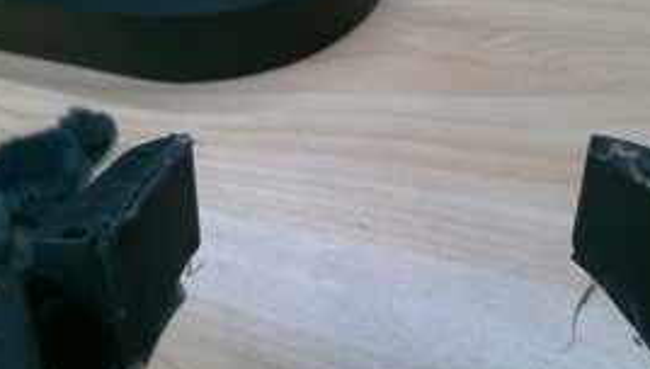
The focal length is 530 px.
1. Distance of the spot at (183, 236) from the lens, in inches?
I'd estimate 3.5 in.
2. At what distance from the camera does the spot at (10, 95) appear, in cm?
Somewhere near 20.1 cm.
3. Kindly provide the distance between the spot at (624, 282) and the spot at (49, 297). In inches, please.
Approximately 3.2 in.
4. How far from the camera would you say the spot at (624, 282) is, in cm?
Somewhere near 8.1 cm.
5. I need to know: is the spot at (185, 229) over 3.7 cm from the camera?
yes
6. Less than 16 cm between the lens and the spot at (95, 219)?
yes
